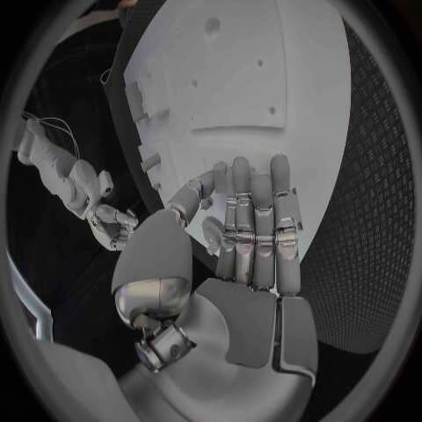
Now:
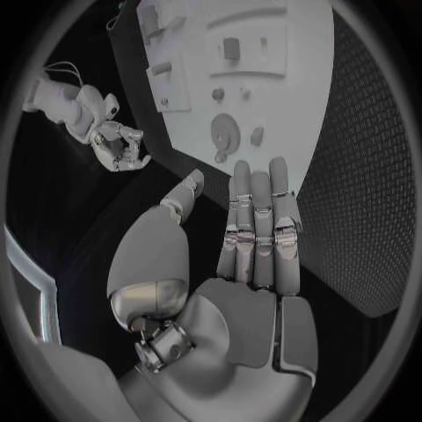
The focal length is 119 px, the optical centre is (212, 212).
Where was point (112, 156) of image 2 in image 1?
[109, 237]
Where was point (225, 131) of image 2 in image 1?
[216, 236]
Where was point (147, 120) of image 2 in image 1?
[143, 184]
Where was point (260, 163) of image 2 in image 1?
hidden
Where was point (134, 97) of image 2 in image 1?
[130, 158]
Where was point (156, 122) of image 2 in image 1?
[152, 190]
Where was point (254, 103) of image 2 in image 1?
hidden
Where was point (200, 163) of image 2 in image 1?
[195, 241]
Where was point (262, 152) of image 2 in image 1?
hidden
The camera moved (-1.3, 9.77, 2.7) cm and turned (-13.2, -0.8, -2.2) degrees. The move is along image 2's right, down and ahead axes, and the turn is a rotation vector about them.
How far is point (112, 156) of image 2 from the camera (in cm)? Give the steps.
In image 1: (109, 237)
Lens distortion: too large to triangulate
Depth by eye ≈ 23.4 cm
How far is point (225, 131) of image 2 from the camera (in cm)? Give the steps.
In image 1: (216, 236)
Lens distortion: too large to triangulate
Depth by eye ≈ 18.7 cm
